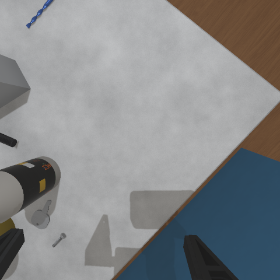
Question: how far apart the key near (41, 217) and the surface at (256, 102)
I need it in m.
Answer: about 0.318 meters

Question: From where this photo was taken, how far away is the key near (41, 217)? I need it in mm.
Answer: about 300 millimeters

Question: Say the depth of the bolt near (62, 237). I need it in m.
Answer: about 0.296 meters

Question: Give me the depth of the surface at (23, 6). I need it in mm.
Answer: about 275 millimeters

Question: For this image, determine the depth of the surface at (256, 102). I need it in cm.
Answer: about 26.4 centimeters

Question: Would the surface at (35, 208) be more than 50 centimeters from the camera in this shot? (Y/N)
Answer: N

